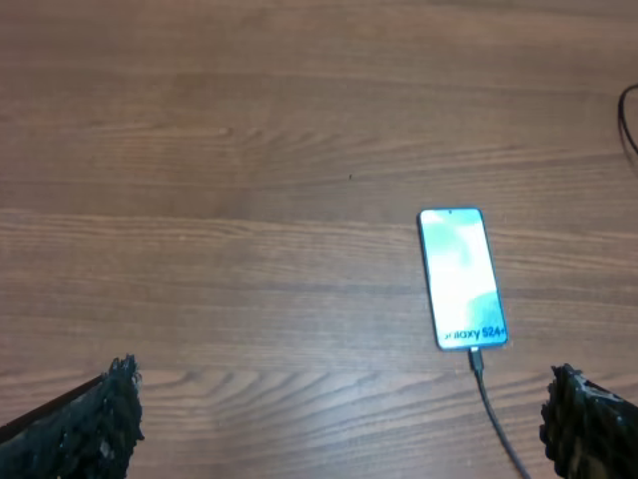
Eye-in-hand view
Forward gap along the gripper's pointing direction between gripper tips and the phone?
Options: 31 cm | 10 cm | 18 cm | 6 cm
31 cm

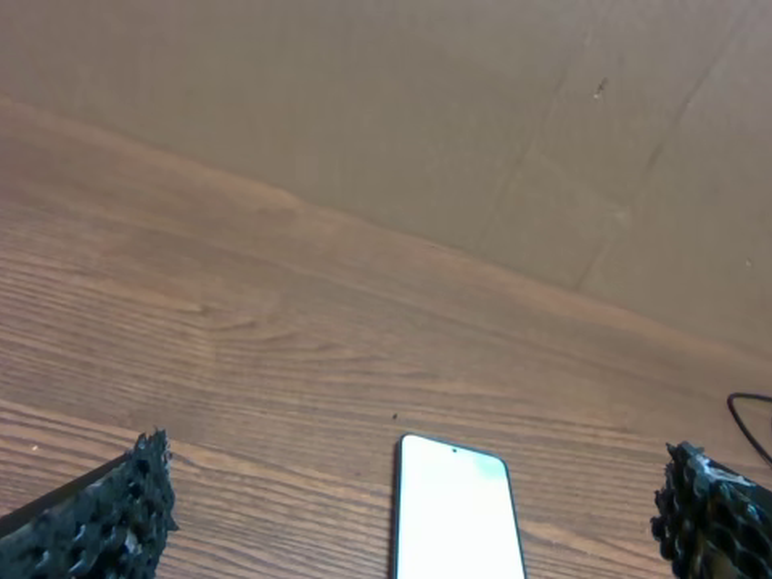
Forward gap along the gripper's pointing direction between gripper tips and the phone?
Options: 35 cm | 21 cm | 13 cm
13 cm

